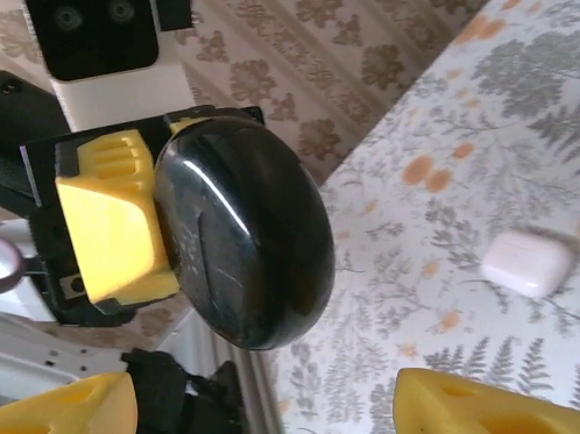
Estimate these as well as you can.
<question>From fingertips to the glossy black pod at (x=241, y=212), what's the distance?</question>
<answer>around 1.6 in</answer>
